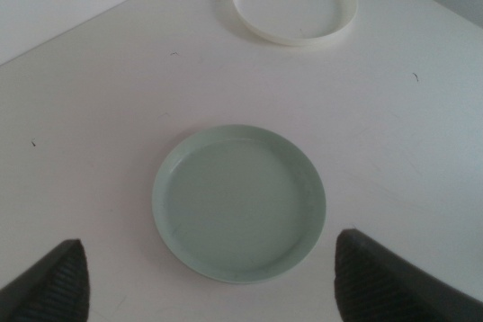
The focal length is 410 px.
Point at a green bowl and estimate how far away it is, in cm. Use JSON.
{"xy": [238, 199], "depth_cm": 46.9}
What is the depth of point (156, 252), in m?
0.439
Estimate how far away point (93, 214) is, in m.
0.465
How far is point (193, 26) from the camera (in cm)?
65.2
